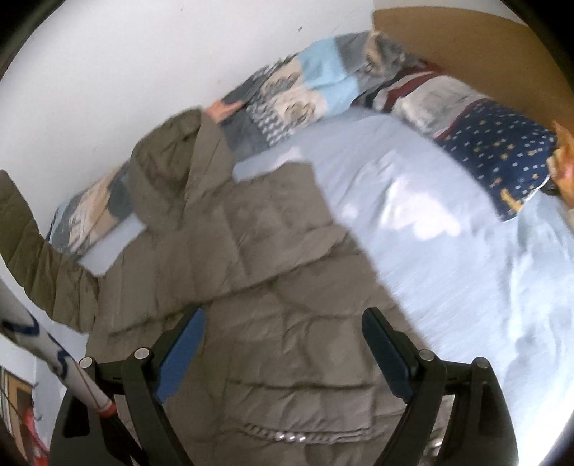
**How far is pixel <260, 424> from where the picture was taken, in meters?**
0.15 m from the camera.

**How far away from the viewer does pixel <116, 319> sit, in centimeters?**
About 23 cm.

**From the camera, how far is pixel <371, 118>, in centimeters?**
The camera is 51 cm from pixel <371, 118>.

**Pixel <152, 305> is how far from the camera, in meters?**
It's 0.25 m away.

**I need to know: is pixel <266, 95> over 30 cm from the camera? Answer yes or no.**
Yes.

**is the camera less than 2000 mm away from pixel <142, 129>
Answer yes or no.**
Yes.

